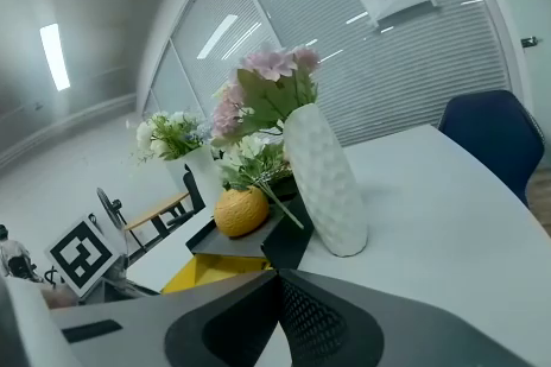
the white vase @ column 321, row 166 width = 65 mm
